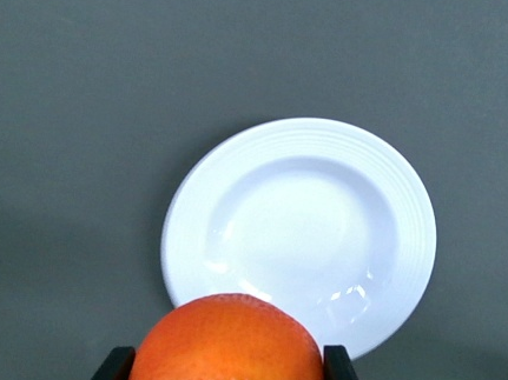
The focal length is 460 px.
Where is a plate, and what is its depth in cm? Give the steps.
Pixel: (304, 214)
Edges: (179, 189), (432, 265)
Size in pixels = √((432 − 179)² + (265 − 189)²) = 264 px
Real size ≈ 21.0 cm
Depth = focal length × real size ÷ size in pixels = 460 × 21.0 ÷ 264 = 36.6 cm
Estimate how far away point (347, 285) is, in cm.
38.5
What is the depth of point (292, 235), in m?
0.379
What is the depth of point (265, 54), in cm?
34.8
